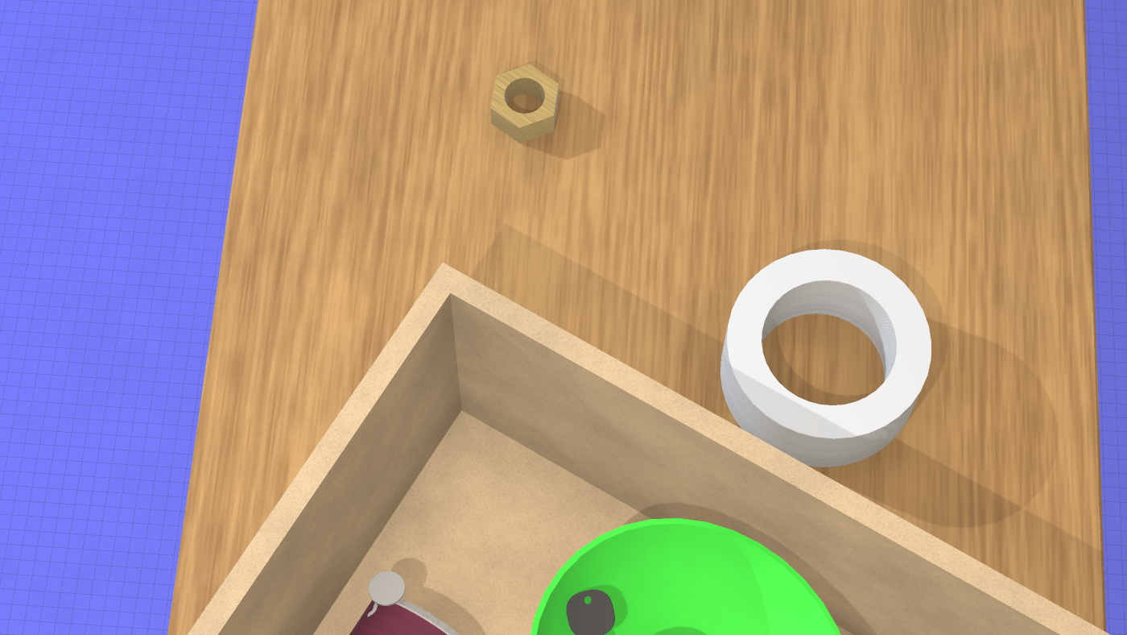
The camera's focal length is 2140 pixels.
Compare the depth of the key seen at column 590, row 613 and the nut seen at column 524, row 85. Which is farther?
the nut

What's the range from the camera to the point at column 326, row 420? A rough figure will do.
around 123 cm

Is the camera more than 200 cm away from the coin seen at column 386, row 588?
no

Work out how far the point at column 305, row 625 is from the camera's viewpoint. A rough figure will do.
around 115 cm

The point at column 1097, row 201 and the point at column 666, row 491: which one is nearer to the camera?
the point at column 666, row 491

